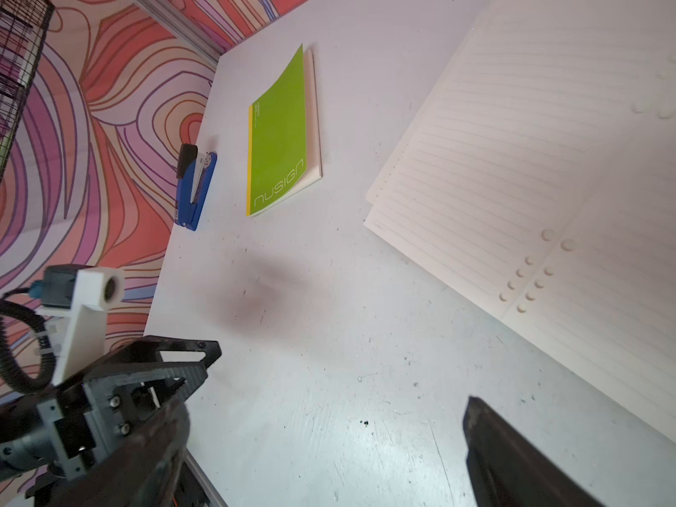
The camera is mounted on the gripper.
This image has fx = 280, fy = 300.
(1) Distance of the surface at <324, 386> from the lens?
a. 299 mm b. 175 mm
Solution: a
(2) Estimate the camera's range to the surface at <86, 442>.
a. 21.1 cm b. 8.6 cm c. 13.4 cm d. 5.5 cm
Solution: a
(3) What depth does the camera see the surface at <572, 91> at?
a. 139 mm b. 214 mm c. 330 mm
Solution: b
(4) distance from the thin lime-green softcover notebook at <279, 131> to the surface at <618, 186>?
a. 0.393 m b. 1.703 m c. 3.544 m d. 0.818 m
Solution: a
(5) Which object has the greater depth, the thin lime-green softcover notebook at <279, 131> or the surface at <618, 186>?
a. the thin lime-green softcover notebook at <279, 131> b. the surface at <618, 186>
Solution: a
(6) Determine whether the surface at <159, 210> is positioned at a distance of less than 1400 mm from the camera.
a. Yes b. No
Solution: a
